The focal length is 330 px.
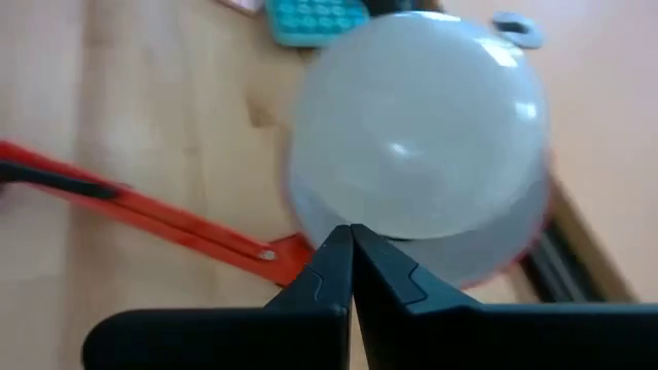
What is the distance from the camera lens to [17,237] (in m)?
0.218

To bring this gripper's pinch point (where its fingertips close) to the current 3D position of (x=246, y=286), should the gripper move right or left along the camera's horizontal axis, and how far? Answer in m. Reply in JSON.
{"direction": "left", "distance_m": 0.068}

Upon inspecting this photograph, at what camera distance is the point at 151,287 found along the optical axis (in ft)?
0.717

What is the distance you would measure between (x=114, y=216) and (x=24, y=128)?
121mm

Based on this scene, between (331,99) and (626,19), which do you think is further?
(626,19)

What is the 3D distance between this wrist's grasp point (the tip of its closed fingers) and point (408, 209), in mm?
22

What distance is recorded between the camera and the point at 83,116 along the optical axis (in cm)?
27.3

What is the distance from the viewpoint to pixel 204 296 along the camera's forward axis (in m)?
0.222

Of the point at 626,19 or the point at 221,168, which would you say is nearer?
the point at 221,168

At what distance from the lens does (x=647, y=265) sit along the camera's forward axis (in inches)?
11.71

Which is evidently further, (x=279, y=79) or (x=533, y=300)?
(x=279, y=79)

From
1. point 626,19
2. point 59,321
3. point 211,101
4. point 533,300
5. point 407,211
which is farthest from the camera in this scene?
point 626,19

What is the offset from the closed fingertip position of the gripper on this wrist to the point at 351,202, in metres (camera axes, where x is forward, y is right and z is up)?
(0.011, -0.002, 0.012)

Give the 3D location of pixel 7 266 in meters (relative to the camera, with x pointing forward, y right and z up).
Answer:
(0.209, -0.203, -0.052)

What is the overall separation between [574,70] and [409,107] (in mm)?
461

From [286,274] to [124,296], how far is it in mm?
104

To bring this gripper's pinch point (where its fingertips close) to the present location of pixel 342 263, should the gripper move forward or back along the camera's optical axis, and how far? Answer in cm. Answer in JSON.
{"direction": "back", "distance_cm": 3.3}

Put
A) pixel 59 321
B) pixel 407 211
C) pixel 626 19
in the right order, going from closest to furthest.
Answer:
pixel 407 211, pixel 59 321, pixel 626 19

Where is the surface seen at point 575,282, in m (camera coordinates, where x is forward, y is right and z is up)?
(0.274, 0.206, -0.081)

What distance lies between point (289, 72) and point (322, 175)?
0.253m

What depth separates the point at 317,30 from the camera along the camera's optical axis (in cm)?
35.0

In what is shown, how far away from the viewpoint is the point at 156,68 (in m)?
0.314

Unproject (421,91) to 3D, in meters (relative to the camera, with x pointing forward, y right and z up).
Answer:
(0.118, 0.033, 0.033)

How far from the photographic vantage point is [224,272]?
0.761 feet

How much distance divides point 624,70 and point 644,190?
0.225 meters

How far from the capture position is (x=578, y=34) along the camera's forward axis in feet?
1.627

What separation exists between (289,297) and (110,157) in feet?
0.856
